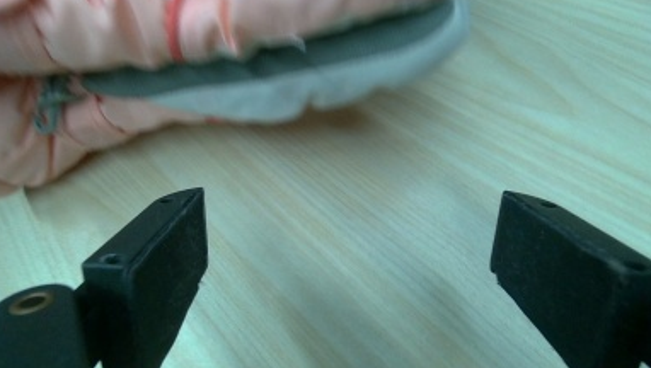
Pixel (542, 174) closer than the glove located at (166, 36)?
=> nope
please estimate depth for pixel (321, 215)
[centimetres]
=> approx. 14.0 centimetres
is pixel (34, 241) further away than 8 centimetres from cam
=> yep
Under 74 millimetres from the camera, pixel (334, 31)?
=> nope
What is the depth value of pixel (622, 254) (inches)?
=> approx. 2.6 inches
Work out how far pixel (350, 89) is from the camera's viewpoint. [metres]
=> approx. 0.122 metres
